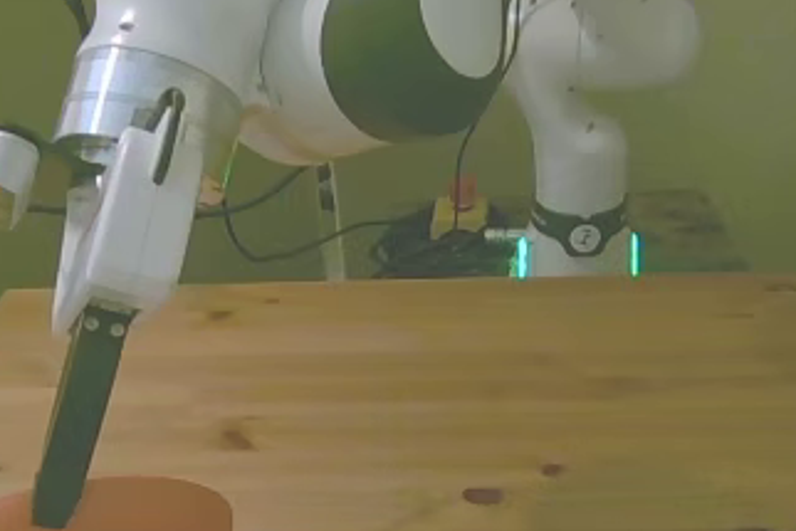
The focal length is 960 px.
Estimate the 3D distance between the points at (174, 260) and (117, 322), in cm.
7.8
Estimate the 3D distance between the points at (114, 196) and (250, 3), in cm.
15.4
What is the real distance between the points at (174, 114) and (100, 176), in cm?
8.1
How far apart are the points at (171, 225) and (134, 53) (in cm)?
11.2
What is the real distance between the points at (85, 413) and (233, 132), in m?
0.156
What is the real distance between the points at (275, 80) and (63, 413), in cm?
20.7
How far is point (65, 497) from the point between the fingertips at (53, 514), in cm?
1.3
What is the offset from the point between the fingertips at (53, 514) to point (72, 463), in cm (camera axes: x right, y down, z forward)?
1.1, -2.5, -0.5
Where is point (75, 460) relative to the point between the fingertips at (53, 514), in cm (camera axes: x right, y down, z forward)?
1.2, -2.6, -0.5
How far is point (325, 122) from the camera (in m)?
0.514
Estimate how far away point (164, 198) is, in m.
0.395
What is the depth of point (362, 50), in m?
0.468
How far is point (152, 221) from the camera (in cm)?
39.0
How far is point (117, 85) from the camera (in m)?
0.450
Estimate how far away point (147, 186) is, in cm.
39.3
